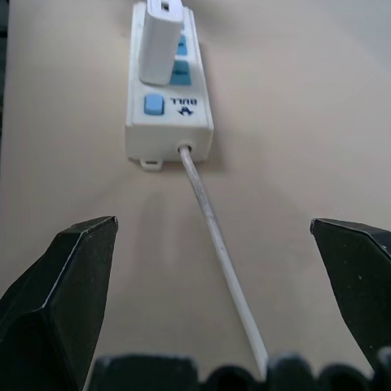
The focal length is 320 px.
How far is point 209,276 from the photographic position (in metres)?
0.177

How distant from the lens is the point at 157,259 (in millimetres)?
179

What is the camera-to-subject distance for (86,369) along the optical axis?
0.070 metres

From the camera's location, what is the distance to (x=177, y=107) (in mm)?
210

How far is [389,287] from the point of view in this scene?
0.225ft

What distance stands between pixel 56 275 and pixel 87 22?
1.077 feet

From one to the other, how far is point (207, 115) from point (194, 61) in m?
0.061

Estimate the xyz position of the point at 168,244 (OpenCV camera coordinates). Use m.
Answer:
(-0.016, 0.028, 0.187)

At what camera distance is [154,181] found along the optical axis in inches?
8.40

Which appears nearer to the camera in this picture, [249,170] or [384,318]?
[384,318]

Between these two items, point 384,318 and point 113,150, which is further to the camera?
point 113,150

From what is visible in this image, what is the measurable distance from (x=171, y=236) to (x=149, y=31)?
12.5 centimetres

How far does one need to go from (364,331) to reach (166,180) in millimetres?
157

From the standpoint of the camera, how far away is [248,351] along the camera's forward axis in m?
0.152

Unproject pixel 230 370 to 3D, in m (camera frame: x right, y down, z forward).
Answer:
(0.006, 0.030, 0.054)

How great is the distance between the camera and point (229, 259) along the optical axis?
0.592ft
